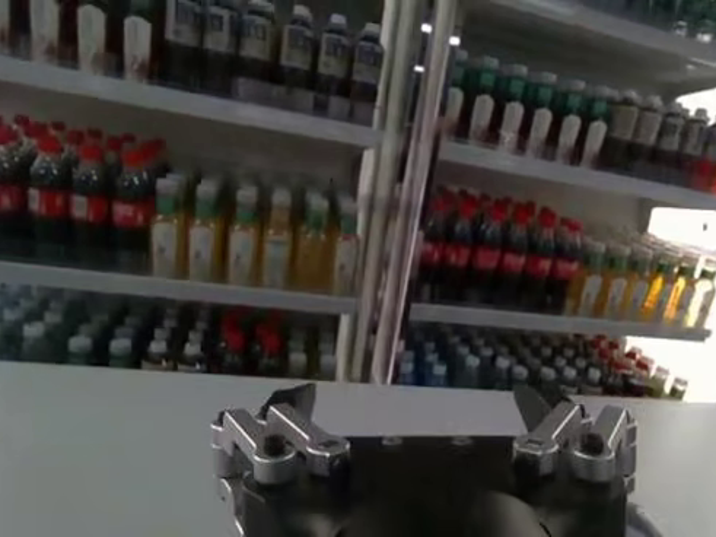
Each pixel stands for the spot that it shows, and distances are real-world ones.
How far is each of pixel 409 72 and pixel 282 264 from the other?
1.628 feet

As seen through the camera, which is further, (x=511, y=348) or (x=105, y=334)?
(x=511, y=348)

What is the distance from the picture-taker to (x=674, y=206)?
1417mm

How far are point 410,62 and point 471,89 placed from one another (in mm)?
148

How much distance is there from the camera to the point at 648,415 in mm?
558

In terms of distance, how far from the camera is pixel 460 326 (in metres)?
1.366

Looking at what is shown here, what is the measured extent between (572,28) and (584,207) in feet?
1.946

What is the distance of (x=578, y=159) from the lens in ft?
3.702

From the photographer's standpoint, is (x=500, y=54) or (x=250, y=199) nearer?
(x=250, y=199)

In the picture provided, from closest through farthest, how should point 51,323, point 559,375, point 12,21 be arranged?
point 12,21
point 51,323
point 559,375

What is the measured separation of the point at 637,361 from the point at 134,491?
130.3cm

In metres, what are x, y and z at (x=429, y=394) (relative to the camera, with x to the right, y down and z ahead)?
(0.079, 0.139, 0.524)

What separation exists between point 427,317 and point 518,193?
600 millimetres

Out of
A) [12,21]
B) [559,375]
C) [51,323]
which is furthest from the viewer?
[559,375]

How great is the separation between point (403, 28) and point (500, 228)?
1.569 feet

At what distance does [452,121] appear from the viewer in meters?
1.049

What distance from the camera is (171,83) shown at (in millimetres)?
947

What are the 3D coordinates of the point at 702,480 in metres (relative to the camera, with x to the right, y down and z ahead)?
(0.335, 0.206, 0.440)

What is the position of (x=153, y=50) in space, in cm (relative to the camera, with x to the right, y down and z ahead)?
(-38.2, -40.9, 93.1)

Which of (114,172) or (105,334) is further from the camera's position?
(105,334)

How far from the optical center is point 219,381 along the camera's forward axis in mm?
486

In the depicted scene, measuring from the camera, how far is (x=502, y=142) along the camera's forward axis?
1076 millimetres

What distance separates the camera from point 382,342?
97.5 centimetres
